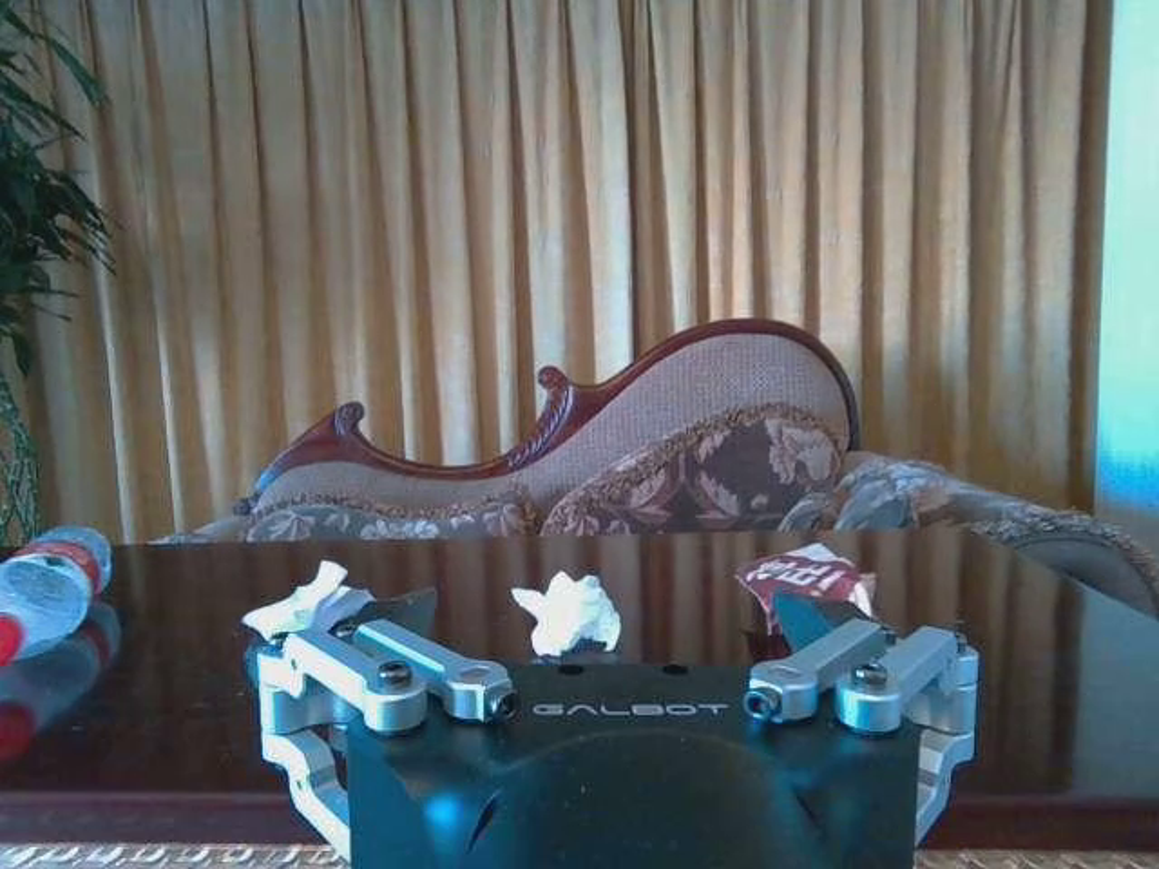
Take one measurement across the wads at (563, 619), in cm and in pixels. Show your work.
Real size ~ 5.8 cm
Edges: (531, 632), (612, 601)
Size in pixels = sqrt((612 - 531)**2 + (632 - 601)**2) = 87 px
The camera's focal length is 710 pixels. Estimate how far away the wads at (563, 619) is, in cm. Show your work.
Depth = focal length * real size / size in pixels = 710 * 5.8 / 87 = 47.3 cm
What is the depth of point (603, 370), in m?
2.406
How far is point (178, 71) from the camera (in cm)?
239.2
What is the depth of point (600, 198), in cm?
235.7
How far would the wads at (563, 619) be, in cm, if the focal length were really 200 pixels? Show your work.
Depth = focal length * real size / size in pixels = 200 * 5.8 / 87 = 13.3 cm
